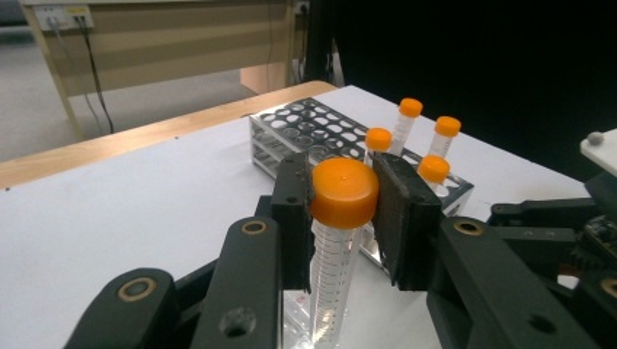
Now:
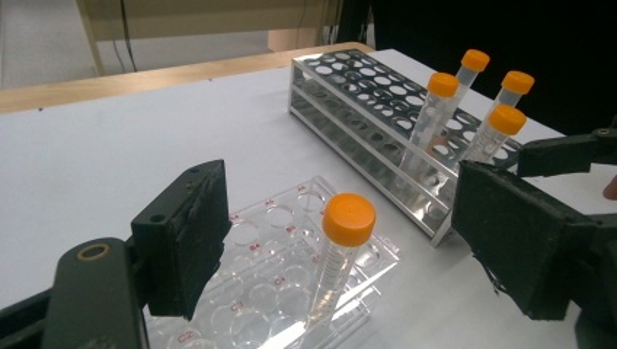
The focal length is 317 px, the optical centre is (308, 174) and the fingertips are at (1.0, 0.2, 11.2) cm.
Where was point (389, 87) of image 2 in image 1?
[341, 135]
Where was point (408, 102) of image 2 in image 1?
[358, 148]
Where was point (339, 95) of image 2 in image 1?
[293, 148]
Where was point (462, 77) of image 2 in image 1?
[399, 125]
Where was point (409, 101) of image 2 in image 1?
[359, 147]
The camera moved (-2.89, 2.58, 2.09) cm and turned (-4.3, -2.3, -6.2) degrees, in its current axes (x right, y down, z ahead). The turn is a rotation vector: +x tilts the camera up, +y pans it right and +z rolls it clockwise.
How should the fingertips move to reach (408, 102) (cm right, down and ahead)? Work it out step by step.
Match in image 1: (358, 148)
Lens distortion: small
Corrected for the turn = (358, 148) rotated by (4.3, 2.3, 6.2) degrees = (375, 130)
Parallax in x = 375 - 408 = -33 px
Pixels from centre = 375 - 308 = 67 px
Depth = (focal length * move right - pixels from centre * move ahead) / parallax = (317 * (-2.89) - 67 * 2.09) / (-33) = (-916.13 - 140.03) / (-33) = -1056.16 / (-33) = 32.0 cm
Right of the camera = (x - centre x) * depth / focal length = (408 - 308) * 32.0 / 317 = 10.1 cm
Down from the camera = (y - centre y) * depth / focal length = (102 - 174) * 32.0 / 317 = -7.3 cm
From the fingertips = (right, down, depth) - fingertips = (10.1, -7.3, 32.0) - (1.0, 0.2, 11.2) = (9.1, -7.5, 20.8) cm
Between the fingers? no
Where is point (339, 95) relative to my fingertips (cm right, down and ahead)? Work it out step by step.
Match in image 1: (293, 148)
Lens distortion: small
Corrected for the turn = (293, 148) rotated by (4.3, 2.3, 6.2) degrees = (310, 123)
Parallax in x = 310 - 339 = -29 px
Pixels from centre = 310 - 308 = 2 px
Depth = (focal length * move right - pixels from centre * move ahead) / parallax = (317 * (-2.89) - 2 * 2.09) / (-29) = (-916.13 - 4.18) / (-29) = -920.31 / (-29) = 31.7 cm
Right of the camera = (x - centre x) * depth / focal length = (339 - 308) * 31.7 / 317 = 3.1 cm
Down from the camera = (y - centre y) * depth / focal length = (95 - 174) * 31.7 / 317 = -7.9 cm
From the fingertips = (right, down, depth) - fingertips = (3.1, -7.9, 31.7) - (1.0, 0.2, 11.2) = (2.1, -8.1, 20.5) cm
Between the fingers? no
